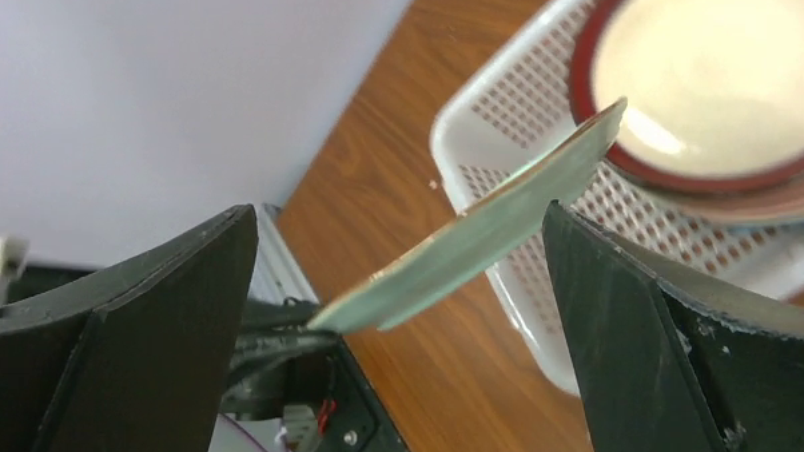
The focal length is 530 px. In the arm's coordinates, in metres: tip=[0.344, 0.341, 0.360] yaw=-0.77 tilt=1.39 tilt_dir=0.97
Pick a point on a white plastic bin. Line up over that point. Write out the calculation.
White plastic bin: pixel (506, 117)
Going straight down, the gripper lands at: (716, 327)
Error right in the image ≈ -0.118 m
Error up in the image ≈ 0.192 m
Image right, in the arm's axes = (cos(yaw), sin(yaw)) = (cos(-0.77), sin(-0.77)) = (0.718, -0.696)
Image up, in the arm's axes = (-sin(yaw), cos(yaw)) = (0.696, 0.718)
Move = error right × image right + error up × image up = -0.118 × (0.718, -0.696) + 0.192 × (0.696, 0.718) = (0.049, 0.220) m
Goal = tip + move = (0.344, 0.341) + (0.049, 0.220) = (0.393, 0.561) m
Distance to move = √(0.049² + 0.220²) = 0.225 m
Lined up already (within 0.02 m)? 0.225 ≥ 0.02, so no
